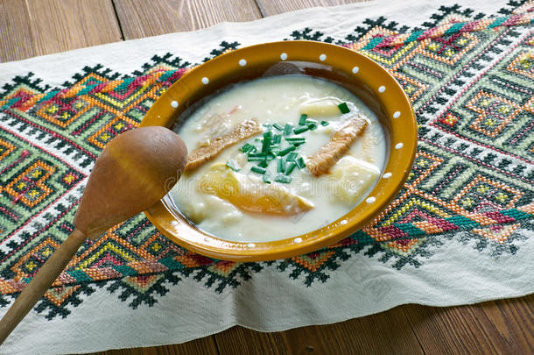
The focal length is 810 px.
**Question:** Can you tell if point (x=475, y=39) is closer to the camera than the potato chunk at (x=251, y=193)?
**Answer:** No

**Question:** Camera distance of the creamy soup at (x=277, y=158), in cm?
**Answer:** 58.8 centimeters

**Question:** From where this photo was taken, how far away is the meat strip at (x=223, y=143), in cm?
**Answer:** 60.2 centimeters

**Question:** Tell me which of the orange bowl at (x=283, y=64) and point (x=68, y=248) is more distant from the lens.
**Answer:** The orange bowl at (x=283, y=64)

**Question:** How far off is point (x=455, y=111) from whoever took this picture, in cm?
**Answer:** 63.6 centimeters

